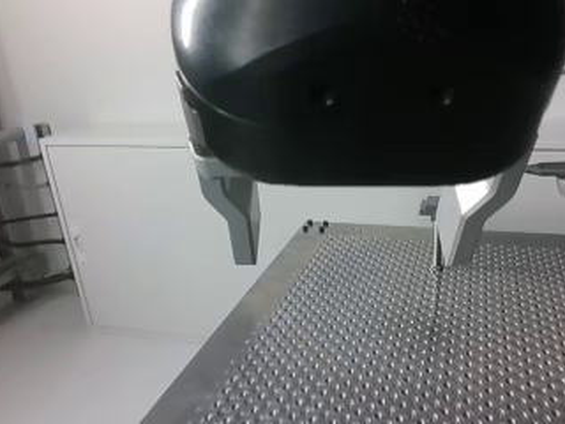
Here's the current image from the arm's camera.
(1) Which one is deeper in the image, the spot at pixel (271, 195) or the spot at pixel (29, 23)?
Solution: the spot at pixel (29, 23)
(2) How distant is the spot at pixel (189, 188) from the spot at pixel (147, 294)? I need it in m.
Solution: roughly 0.45 m
(3) Depth of the spot at pixel (410, 198) from the viewer? I need it in m.
Solution: roughly 1.41 m
(4) Check whether the distance from the camera to the spot at pixel (147, 294) is below 0.8 m. (Y/N)
Solution: N
(5) Are the camera and the spot at pixel (189, 188) separated by more than 0.7 m? (Y/N)
Solution: Y
(6) How far is the spot at pixel (108, 181) away from the spot at pixel (410, 198)? I need it in m.
Solution: roughly 0.93 m
